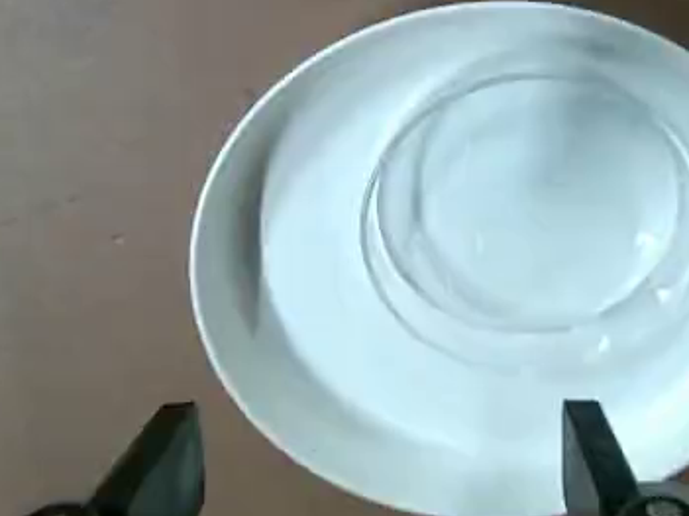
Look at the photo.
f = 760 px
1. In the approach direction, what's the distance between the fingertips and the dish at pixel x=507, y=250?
88 millimeters
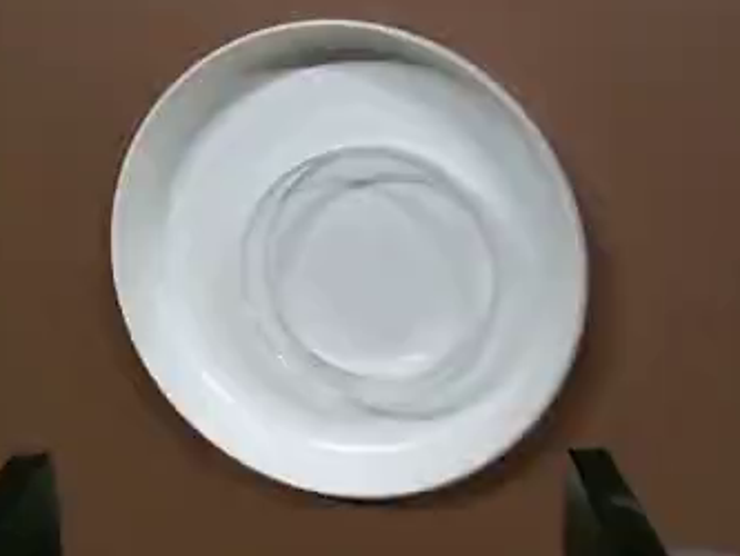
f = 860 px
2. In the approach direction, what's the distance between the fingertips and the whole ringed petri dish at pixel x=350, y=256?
183 millimeters
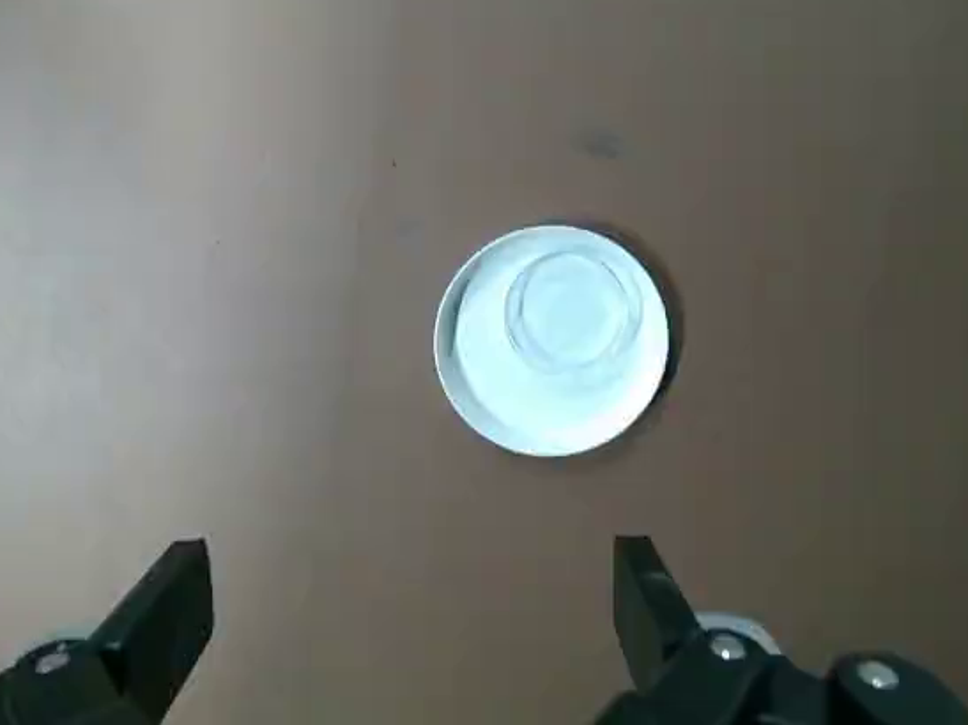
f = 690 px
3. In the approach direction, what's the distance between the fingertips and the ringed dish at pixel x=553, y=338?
400 millimeters
